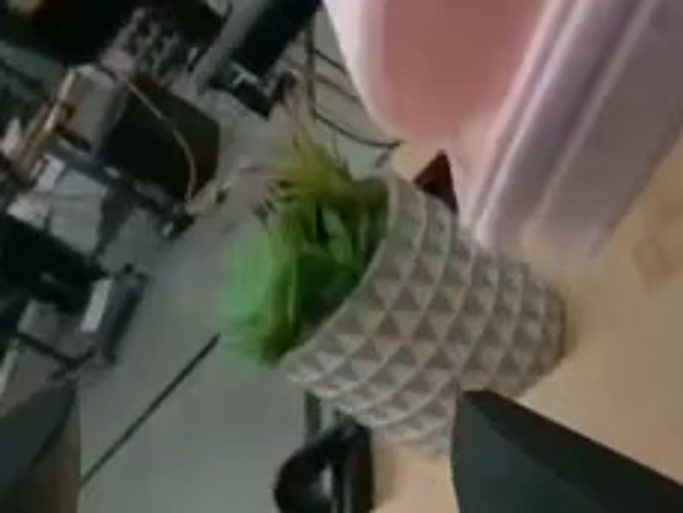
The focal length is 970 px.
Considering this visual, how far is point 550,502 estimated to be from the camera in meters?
0.086

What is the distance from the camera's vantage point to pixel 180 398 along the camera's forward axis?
3.435m

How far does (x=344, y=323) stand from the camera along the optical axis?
1.653 ft

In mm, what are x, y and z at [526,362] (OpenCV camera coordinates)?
(95, 56, 536)

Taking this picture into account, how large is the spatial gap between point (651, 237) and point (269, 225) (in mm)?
201

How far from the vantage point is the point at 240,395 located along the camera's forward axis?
303.4cm

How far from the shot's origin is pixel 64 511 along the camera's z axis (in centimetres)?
9.3

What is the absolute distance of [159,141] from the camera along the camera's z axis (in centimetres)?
446.1

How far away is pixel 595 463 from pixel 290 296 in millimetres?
431

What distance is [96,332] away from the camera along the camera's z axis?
4.456m

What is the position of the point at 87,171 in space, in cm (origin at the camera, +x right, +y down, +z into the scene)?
(-120.3, -40.1, 444.1)

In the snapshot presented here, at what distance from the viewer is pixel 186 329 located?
12.305 feet

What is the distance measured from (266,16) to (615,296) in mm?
569

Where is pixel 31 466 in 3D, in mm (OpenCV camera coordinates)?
(-27, 18, 80)

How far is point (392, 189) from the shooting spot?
53.2cm
